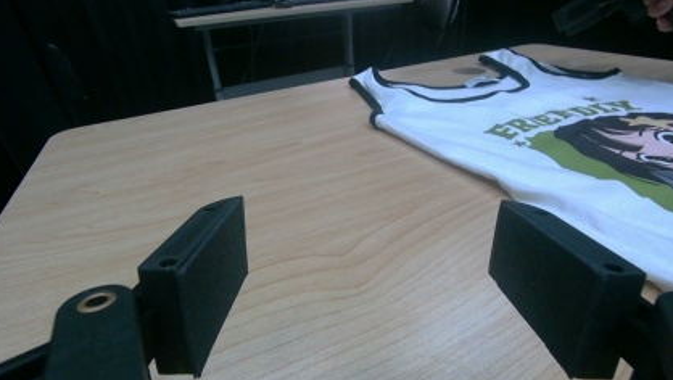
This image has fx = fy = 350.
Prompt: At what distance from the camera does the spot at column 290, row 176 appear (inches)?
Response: approximately 10.9 inches

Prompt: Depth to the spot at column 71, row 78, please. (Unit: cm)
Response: approximately 116.0 centimeters

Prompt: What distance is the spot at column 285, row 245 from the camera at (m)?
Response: approximately 0.206 meters

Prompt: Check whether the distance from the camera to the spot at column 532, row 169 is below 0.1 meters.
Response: no

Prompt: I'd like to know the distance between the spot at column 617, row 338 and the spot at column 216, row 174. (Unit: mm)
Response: approximately 271 millimeters

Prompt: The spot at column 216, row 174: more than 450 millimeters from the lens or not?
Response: no

